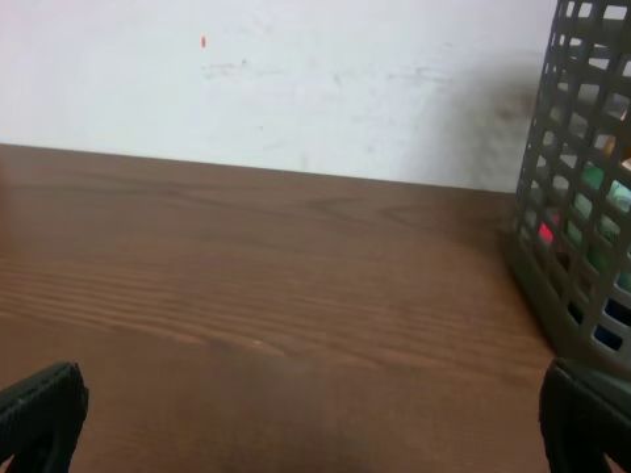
distance from camera to the spot at column 281, row 281? I need it in cm.
roughly 39.7 centimeters
Which one is less deep in the scene, the spot at column 575, row 91 or the spot at column 49, row 117?
the spot at column 575, row 91
Of the spot at column 279, row 334 and the spot at column 247, row 431, which sits deeper in the scene?
the spot at column 279, row 334
For the spot at column 564, row 342 and the spot at column 213, row 61, which is farther from the camera?
the spot at column 213, row 61
